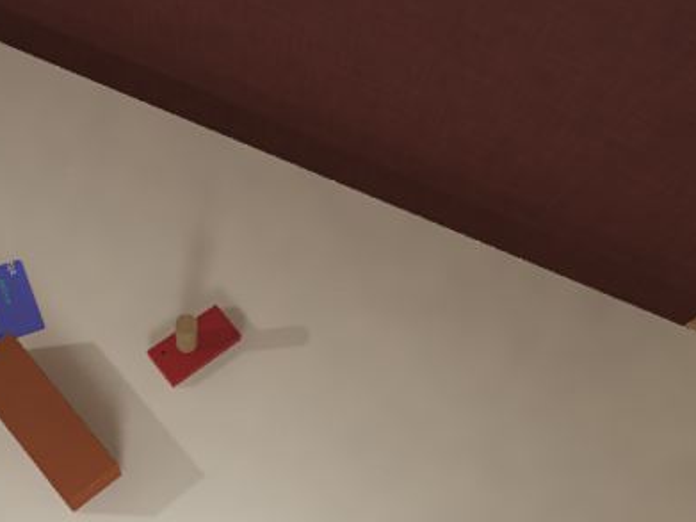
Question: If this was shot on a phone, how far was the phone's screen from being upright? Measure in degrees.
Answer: ~61 deg

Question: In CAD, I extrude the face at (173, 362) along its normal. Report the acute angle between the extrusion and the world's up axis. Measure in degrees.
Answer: ~2 deg

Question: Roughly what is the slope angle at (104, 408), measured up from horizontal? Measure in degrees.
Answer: ~0 deg

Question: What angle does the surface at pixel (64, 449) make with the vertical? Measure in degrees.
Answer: ~90 deg

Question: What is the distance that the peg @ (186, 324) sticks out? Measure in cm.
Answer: ~5 centimeters

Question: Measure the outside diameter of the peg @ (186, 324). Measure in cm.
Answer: ~2 centimeters

